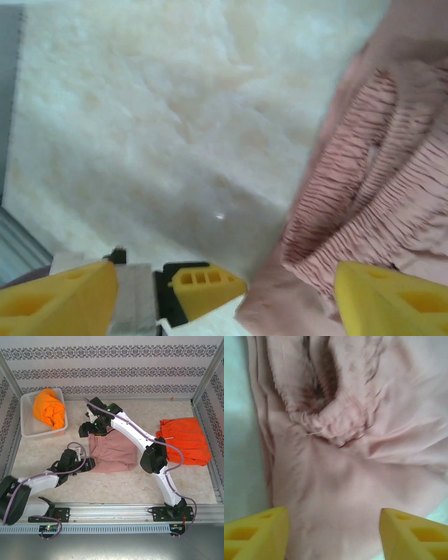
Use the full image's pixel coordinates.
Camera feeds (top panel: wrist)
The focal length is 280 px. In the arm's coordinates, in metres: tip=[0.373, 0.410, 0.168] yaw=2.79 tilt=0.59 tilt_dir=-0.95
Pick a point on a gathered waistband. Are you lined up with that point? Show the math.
Gathered waistband: pixel (378, 182)
Where the gripper would land: (309, 197)
Gap right in the picture: about 0.044 m
Gap up in the picture: about 0.016 m
Picture right, in the arm's axes = (cos(yaw), sin(yaw)) = (cos(2.79), sin(2.79)) = (-0.939, 0.344)
Picture up, in the arm's axes = (-sin(yaw), cos(yaw)) = (-0.344, -0.939)
Move = gap right * picture right + gap up * picture up = 0.044 * (-0.939, 0.344) + 0.016 * (-0.344, -0.939) = (-0.047, 0.000) m
New position = tip + move = (0.373, 0.410) + (-0.047, 0.000) = (0.326, 0.410) m
Length of the move = sqrt((-0.047)^2 + 0.000^2) = 0.047 m
Lined up (within 0.02 m)? 0.047 >= 0.02, so no
